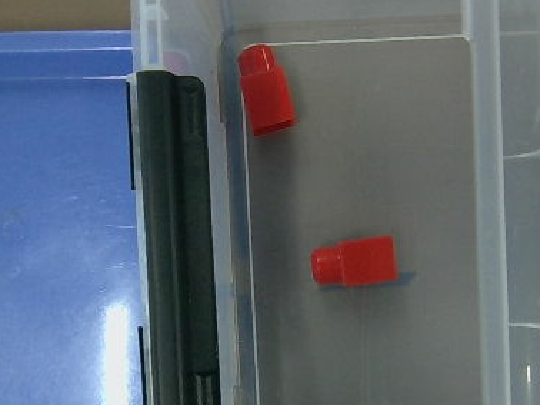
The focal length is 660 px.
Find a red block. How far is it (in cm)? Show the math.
Pixel: (355, 262)
Edges: (311, 269), (395, 257)
Apparent span = √((395 − 311)² + (269 − 257)²) = 85 px
Physical span ≈ 5.9 cm
Depth = focal length × physical span / apparent span = 660 × 5.9 / 85 = 45.8 cm
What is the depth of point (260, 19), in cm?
48.7
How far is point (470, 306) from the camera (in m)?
0.491
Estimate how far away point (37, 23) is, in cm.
49.4
